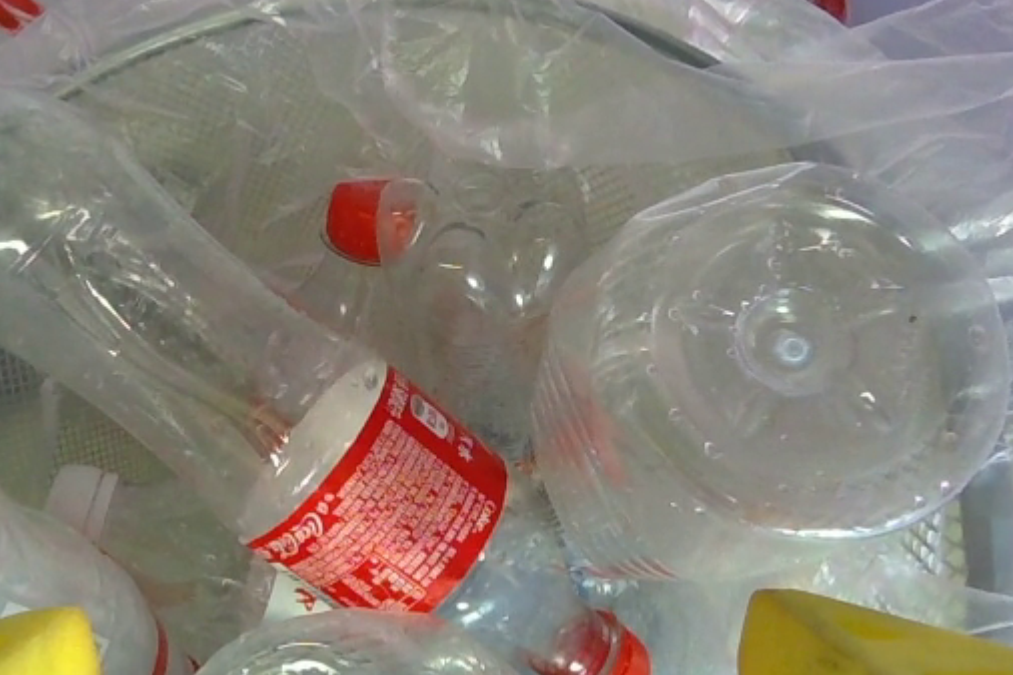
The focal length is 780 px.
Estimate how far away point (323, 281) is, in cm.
28.9
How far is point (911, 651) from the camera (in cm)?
7.3
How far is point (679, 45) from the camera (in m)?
0.185
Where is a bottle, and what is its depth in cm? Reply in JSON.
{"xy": [17, 215], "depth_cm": 18.8}
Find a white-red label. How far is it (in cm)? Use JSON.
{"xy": [393, 529], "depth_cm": 18.8}
